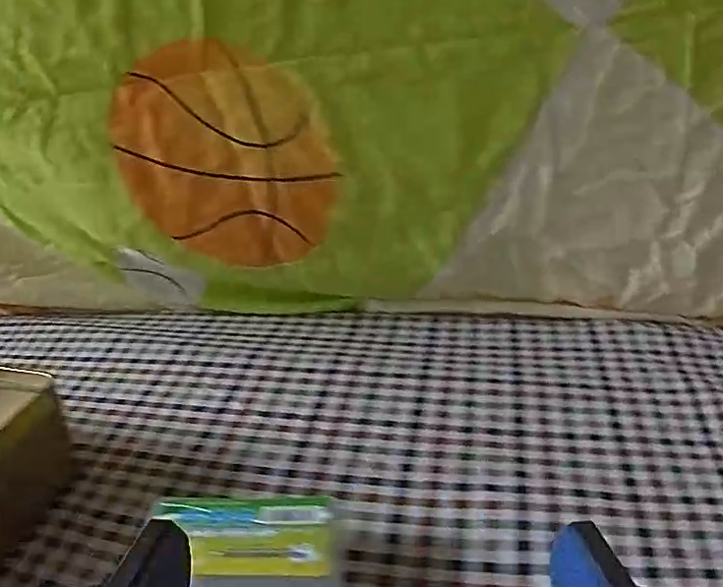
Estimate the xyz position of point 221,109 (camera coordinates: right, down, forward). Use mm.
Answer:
(-88, -119, 367)

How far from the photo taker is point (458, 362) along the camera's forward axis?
0.37 m

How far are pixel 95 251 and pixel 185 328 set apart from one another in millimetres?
92

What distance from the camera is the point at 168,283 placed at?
434mm

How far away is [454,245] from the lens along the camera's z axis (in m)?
0.39

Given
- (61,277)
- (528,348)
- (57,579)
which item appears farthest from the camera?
(61,277)

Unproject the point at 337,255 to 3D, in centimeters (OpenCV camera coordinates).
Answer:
(-1.6, -2.6, 40.2)

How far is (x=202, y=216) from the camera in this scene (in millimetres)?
394

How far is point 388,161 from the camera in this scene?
37.5 centimetres

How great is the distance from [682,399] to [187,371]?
0.31 m

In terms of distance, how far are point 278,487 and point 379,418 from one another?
73 mm

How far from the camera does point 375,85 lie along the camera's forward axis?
1.175 feet

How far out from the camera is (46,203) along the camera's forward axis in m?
0.40

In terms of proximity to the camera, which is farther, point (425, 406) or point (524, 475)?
point (425, 406)

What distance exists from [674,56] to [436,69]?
158 mm

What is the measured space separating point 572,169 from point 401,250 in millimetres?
125

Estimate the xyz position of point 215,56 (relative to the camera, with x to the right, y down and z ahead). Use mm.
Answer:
(-91, -152, 355)

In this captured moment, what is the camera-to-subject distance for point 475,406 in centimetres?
32.5

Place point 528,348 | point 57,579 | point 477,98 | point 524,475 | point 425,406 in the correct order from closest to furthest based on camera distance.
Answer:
point 57,579 < point 524,475 < point 425,406 < point 477,98 < point 528,348

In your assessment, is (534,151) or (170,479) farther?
(534,151)

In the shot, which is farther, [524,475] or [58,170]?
[58,170]

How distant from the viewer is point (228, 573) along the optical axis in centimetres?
18.6

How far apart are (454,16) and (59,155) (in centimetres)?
27.9
